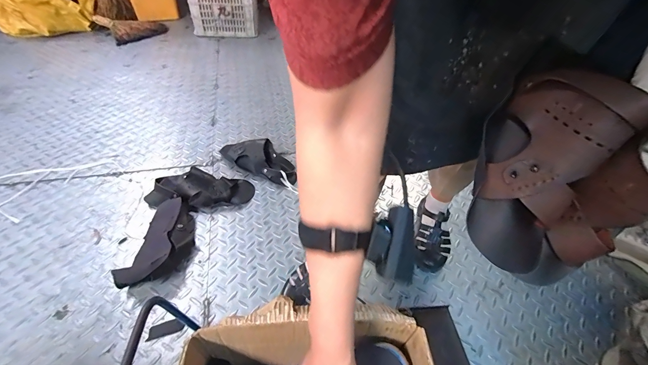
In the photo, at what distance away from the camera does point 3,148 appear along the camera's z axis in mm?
922

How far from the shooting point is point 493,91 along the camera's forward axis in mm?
450

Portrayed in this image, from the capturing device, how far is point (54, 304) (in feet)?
2.034

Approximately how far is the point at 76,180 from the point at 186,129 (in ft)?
1.152

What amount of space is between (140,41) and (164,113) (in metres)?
0.694

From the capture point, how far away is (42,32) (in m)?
1.428

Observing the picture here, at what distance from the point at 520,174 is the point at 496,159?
33mm

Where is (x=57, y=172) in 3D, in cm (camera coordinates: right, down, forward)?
(-78.6, -2.9, 86.7)

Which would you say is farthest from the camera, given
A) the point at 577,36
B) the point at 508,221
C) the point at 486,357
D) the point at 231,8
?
the point at 231,8

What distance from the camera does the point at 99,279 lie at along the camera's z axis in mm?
661

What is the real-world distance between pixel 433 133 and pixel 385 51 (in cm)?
31.1

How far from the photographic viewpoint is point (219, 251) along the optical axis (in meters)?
0.732

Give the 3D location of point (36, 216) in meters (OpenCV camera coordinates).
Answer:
(-0.750, 0.088, 0.766)

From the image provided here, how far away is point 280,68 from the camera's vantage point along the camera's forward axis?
139.3cm

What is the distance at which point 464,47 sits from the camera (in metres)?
0.419

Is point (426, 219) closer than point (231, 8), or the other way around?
point (426, 219)

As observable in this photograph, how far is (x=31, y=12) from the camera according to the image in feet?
4.518

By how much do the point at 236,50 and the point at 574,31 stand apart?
1473 millimetres

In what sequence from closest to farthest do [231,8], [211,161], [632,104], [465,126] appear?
1. [632,104]
2. [465,126]
3. [211,161]
4. [231,8]

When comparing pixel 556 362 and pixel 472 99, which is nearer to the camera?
pixel 472 99

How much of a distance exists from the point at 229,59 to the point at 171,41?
0.398 meters

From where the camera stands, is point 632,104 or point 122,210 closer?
point 632,104

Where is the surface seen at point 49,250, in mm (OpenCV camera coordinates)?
(-658, 163, 704)
